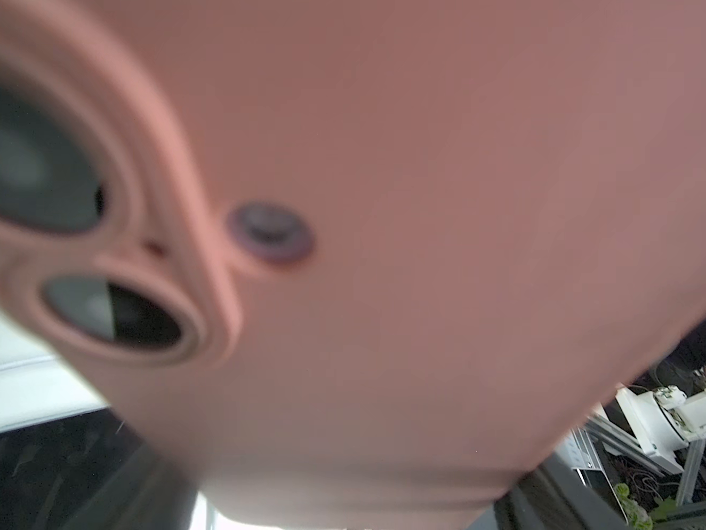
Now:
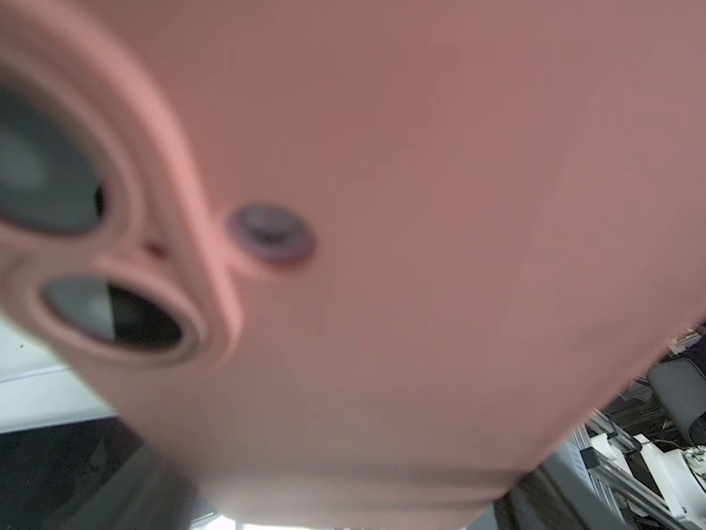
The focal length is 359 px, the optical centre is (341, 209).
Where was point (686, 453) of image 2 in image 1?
[656, 393]
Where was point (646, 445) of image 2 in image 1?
[620, 390]
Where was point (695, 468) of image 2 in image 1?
[664, 405]
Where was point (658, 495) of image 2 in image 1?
[631, 434]
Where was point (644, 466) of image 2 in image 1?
[619, 408]
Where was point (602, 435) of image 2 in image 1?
hidden
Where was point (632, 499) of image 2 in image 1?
[607, 440]
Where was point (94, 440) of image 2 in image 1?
[29, 446]
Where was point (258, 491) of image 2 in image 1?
moved
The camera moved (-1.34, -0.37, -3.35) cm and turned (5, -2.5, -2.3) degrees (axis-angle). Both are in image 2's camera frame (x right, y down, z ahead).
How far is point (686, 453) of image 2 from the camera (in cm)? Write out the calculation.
Match in image 1: (656, 393)
Lens distortion: small, but non-square pixels can throw off triangulation
Depth: about 81.3 cm
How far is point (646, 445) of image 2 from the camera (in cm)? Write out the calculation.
Match in image 1: (620, 390)
Lens distortion: small, but non-square pixels can throw off triangulation
Depth: about 82.7 cm
